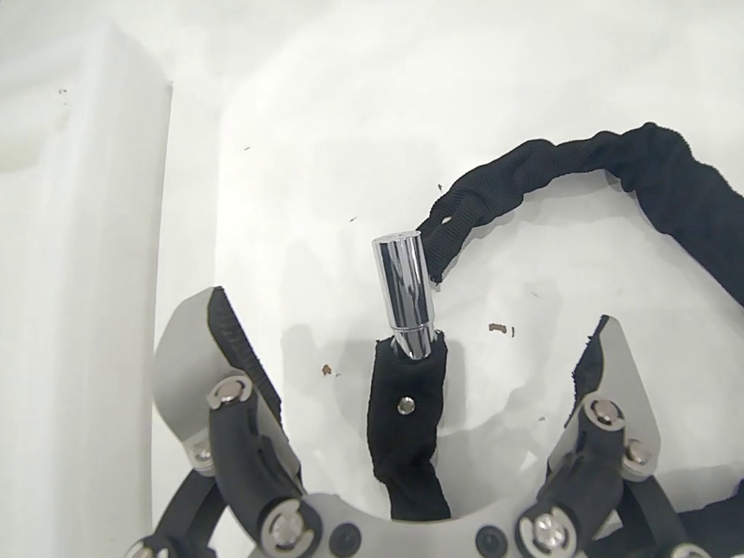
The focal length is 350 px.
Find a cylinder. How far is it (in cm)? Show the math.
Pixel: (400, 255)
Endpoints: (395, 234), (418, 359)
Span in the image = √((418 − 395)² + (359 − 234)²) = 127 px
Physical span ≈ 4.6 cm
Depth = focal length × physical span / span in the image = 350 × 4.6 / 127 = 12.7 cm
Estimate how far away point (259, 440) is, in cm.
7.8
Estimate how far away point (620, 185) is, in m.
0.17
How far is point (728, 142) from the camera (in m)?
0.17
